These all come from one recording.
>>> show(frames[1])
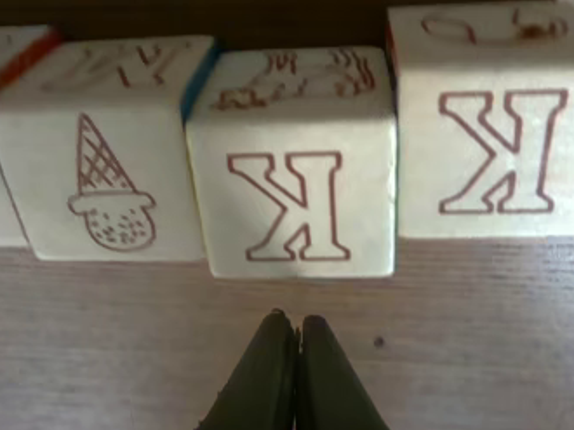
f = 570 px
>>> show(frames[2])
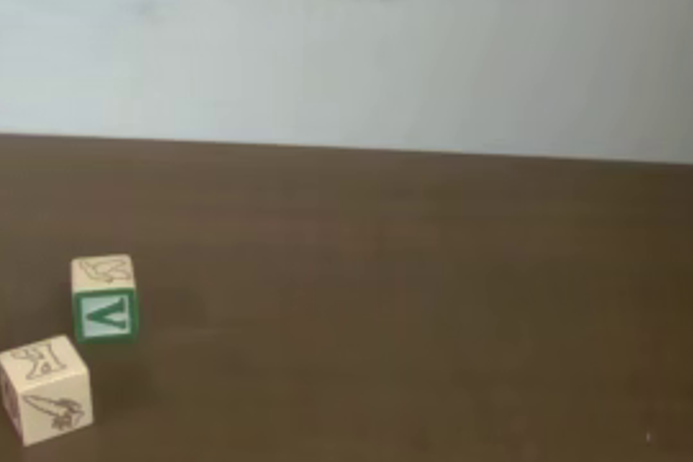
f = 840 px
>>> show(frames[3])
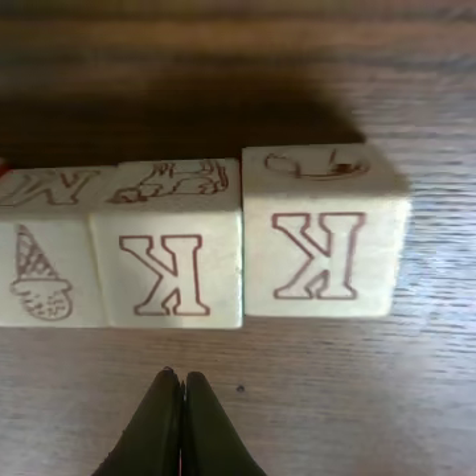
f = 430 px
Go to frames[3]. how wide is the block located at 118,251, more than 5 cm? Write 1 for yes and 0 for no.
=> 0
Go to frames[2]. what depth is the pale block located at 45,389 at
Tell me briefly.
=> Approximately 33.7 cm.
